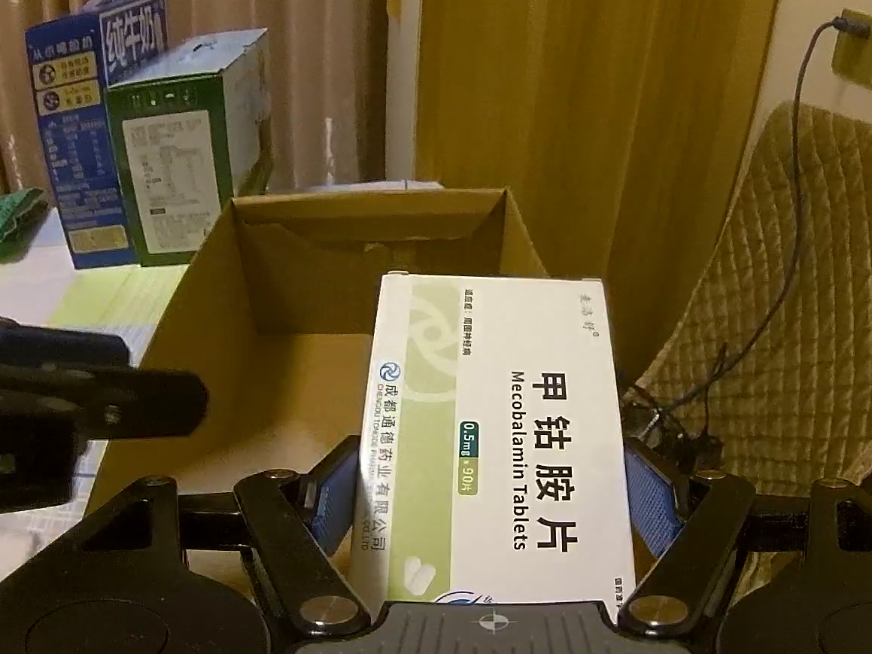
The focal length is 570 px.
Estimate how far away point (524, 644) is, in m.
0.05
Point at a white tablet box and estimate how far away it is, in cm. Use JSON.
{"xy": [502, 440], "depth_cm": 13.1}
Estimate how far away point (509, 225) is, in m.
0.41
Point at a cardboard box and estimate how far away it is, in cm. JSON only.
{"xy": [209, 290], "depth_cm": 33.8}
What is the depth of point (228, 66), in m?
0.45
